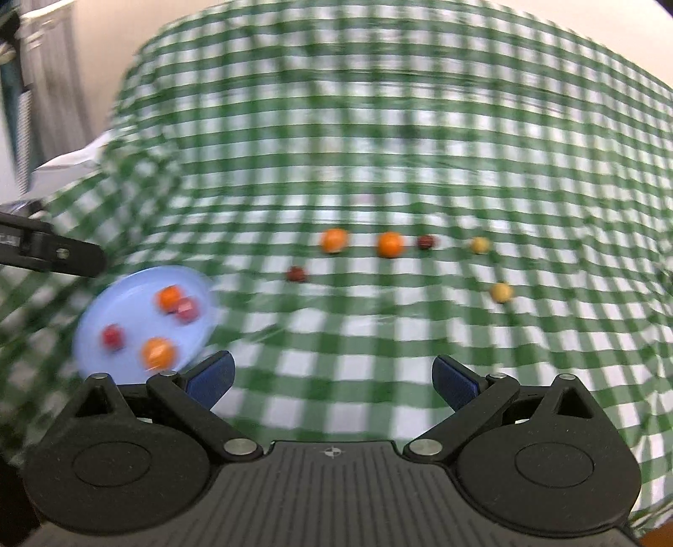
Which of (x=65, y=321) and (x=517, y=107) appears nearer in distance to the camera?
(x=65, y=321)

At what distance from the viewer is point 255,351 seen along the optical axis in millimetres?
326

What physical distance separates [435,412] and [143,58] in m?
0.863

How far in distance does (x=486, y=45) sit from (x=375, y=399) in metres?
0.658

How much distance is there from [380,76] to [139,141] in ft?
1.564

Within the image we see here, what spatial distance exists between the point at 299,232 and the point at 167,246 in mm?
223

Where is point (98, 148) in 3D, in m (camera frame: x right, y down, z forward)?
(-0.450, -0.252, 0.433)

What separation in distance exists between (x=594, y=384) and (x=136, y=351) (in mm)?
542

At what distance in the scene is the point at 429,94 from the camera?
1.670ft

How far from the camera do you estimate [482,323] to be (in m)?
0.343

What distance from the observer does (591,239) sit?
421 mm

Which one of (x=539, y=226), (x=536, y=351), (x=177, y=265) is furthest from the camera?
(x=539, y=226)

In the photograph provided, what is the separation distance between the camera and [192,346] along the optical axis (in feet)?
1.034

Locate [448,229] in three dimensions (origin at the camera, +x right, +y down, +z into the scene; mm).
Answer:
(181, -81, 477)

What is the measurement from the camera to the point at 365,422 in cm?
26.0

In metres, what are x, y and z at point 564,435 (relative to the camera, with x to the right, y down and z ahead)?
(0.051, 0.035, 0.050)

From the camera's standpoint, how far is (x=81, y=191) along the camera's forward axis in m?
0.368

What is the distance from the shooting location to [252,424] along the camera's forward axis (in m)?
0.262

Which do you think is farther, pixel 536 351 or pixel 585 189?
pixel 585 189

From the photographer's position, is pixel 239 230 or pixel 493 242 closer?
pixel 493 242

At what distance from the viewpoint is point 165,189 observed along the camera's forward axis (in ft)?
1.761

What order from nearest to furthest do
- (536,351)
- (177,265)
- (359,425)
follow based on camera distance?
(359,425) < (536,351) < (177,265)

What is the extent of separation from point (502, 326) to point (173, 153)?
654 mm
